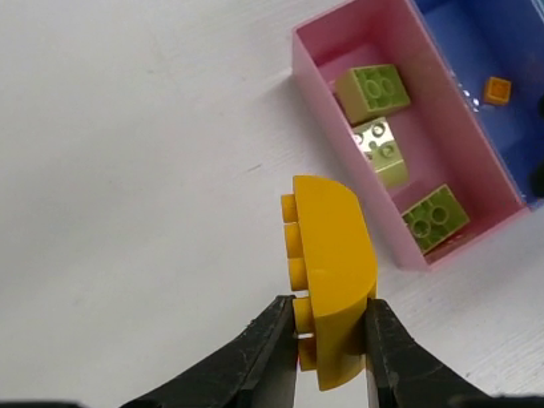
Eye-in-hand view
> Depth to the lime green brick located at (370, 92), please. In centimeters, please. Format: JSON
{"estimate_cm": 36.3}
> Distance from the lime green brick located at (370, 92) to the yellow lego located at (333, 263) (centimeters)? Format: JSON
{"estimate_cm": 25.2}
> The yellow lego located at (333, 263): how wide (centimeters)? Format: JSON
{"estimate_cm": 2.2}
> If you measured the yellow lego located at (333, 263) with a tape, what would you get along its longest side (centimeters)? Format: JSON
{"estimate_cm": 6.4}
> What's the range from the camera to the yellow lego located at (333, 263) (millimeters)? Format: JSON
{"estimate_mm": 140}
